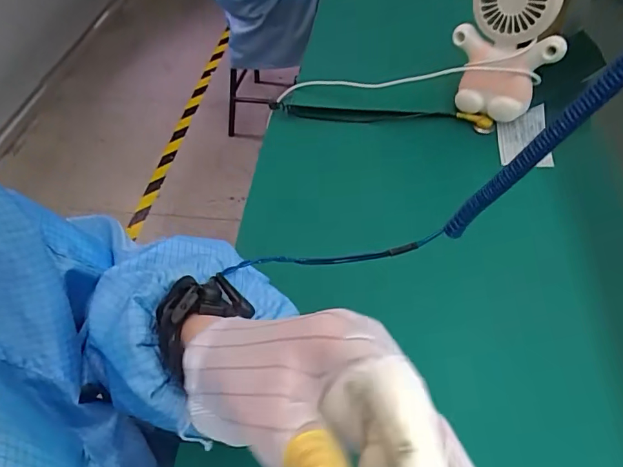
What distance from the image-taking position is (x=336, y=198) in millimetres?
612

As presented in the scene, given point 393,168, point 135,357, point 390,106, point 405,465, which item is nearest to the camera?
point 405,465

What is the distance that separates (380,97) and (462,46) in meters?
0.100

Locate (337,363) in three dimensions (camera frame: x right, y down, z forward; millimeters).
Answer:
(9, 46, 160)

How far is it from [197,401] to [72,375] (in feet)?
0.428

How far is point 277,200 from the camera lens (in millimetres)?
617

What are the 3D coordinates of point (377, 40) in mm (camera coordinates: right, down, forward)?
(168, -494, 1153)

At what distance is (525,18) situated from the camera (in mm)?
442

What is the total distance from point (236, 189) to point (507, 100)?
121.5cm

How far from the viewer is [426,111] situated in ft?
1.682

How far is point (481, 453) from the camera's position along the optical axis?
0.460 meters

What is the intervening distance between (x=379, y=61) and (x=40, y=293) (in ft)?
3.759

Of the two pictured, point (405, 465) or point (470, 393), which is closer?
point (405, 465)

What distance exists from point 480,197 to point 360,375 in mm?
137

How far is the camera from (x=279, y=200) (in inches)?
24.32

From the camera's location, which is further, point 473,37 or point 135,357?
point 473,37

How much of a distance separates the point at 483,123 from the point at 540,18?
11.1cm

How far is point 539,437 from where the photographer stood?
1.450 feet

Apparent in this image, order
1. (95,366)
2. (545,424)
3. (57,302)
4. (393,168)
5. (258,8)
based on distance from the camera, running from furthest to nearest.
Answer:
(258,8) → (393,168) → (545,424) → (95,366) → (57,302)

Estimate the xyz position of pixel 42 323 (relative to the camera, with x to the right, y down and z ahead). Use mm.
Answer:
(-159, 53, 261)

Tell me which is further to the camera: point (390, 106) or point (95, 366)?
point (390, 106)

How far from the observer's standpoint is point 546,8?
1.378 feet

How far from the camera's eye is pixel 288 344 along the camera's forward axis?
0.175 meters
